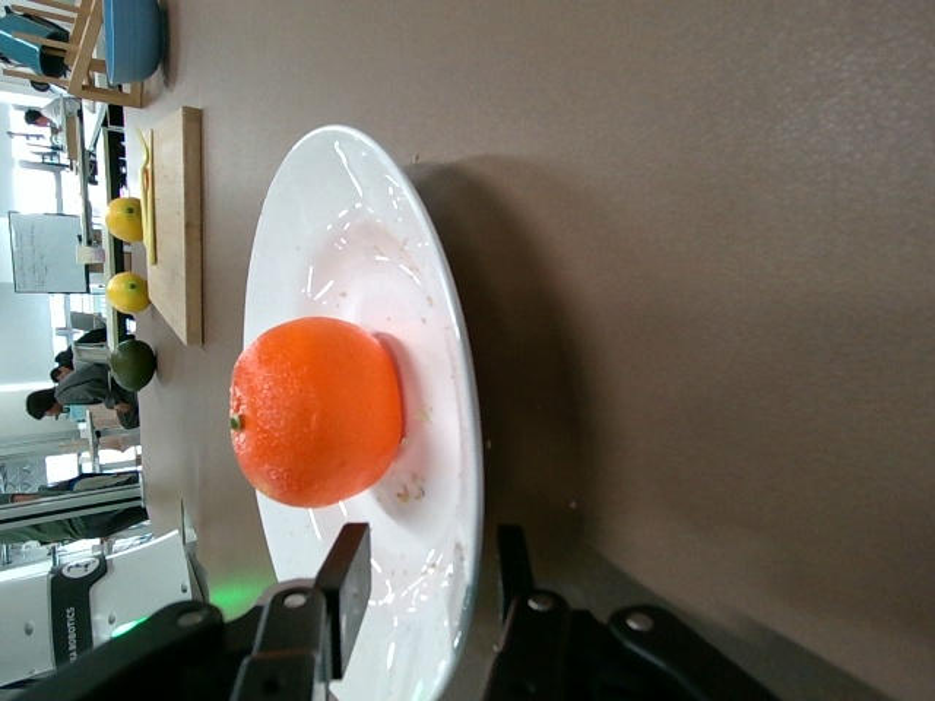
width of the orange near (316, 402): 63 mm.
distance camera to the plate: 245 mm.
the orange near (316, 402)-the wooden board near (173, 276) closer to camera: The orange.
